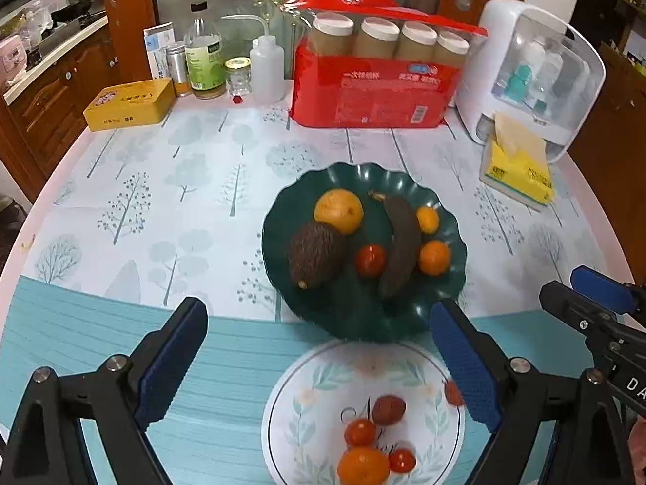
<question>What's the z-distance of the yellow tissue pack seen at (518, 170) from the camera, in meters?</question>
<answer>0.399 meters</answer>
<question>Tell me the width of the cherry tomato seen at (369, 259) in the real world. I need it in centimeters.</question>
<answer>3.2 centimeters</answer>
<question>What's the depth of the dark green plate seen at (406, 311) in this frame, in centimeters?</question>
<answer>30.3 centimeters</answer>
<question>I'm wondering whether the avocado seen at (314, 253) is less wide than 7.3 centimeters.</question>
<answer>yes</answer>
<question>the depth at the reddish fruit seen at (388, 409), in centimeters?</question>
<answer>22.4 centimeters</answer>
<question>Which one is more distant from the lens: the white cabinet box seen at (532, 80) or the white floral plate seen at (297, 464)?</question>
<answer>the white cabinet box</answer>
